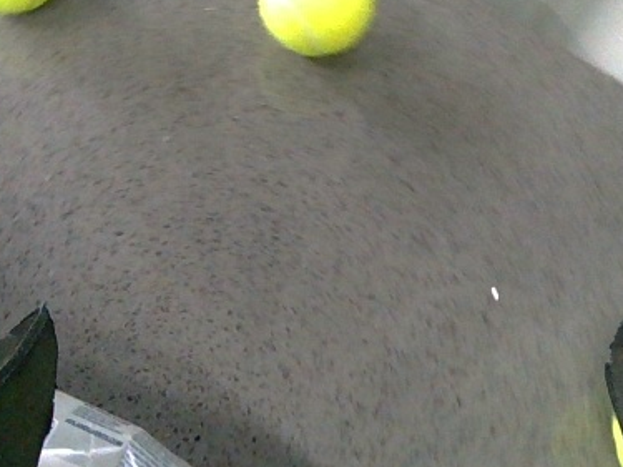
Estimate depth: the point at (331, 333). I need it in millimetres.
350
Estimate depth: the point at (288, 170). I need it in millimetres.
390
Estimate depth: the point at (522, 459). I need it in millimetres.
335
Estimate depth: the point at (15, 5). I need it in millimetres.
389
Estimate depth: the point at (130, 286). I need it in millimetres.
345
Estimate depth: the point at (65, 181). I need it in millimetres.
366
